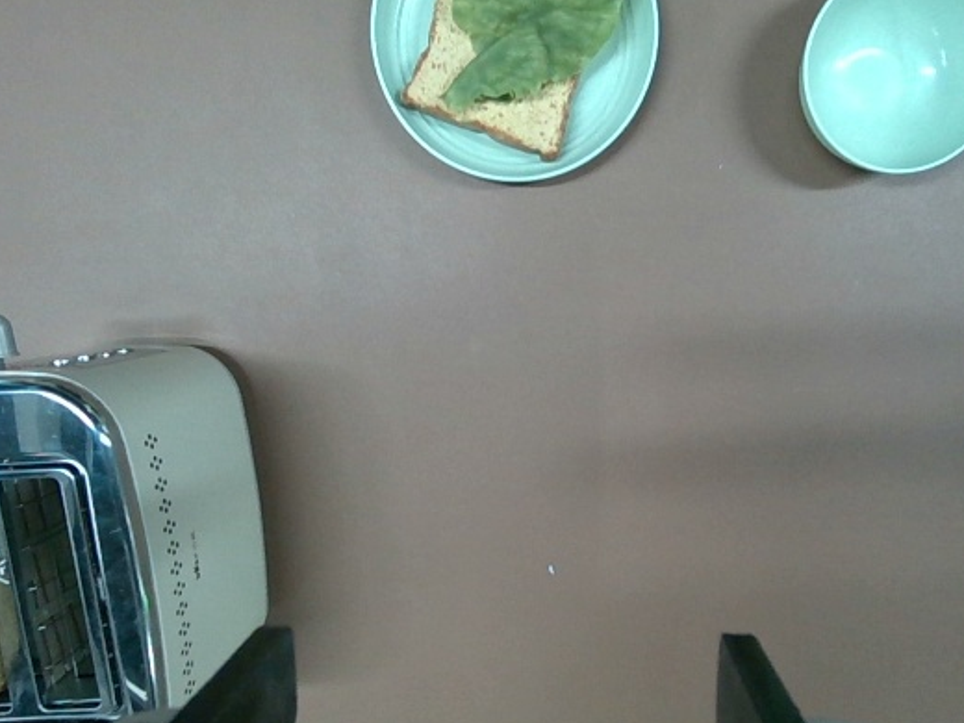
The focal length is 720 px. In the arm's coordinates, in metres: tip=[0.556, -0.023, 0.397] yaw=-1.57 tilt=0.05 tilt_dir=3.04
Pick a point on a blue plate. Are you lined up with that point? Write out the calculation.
Blue plate: at (614, 86)
Going straight down, the gripper lands at: (542, 412)
Offset right in the picture ≈ 0.058 m
Offset up in the picture ≈ 0.235 m
Picture right, in the arm's axes = (cos(yaw), sin(yaw)) = (cos(-1.57), sin(-1.57)) = (0.001, -1.000)
Picture up, in the arm's axes = (-sin(yaw), cos(yaw)) = (1.000, 0.001)
Move = offset right × picture right + offset up × picture up = 0.058 × (0.001, -1.000) + 0.235 × (1.000, 0.001) = (0.235, -0.058) m
New position = tip + move = (0.556, -0.023) + (0.235, -0.058) = (0.791, -0.081) m
Distance to move = √(0.235² + (-0.058)²) = 0.242 m
Lined up (within 0.02 m)? 0.242 ≥ 0.02, so no
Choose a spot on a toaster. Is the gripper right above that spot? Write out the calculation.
Toaster: at (108, 490)
Going straight down, the gripper lands at: (542, 412)
Offset right in the picture ≈ -0.233 m
Offset up in the picture ≈ -0.011 m
Picture right, in the arm's axes = (cos(yaw), sin(yaw)) = (cos(-1.57), sin(-1.57)) = (0.001, -1.000)
Picture up, in the arm's axes = (-sin(yaw), cos(yaw)) = (1.000, 0.001)
Move = offset right × picture right + offset up × picture up = -0.233 × (0.001, -1.000) + (-0.011) × (1.000, 0.001) = (-0.011, 0.233) m
New position = tip + move = (0.556, -0.023) + (-0.011, 0.233) = (0.545, 0.210) m
Distance to move = √((-0.011)² + 0.233²) = 0.233 m
Lined up (within 0.02 m)? 0.233 ≥ 0.02, so no
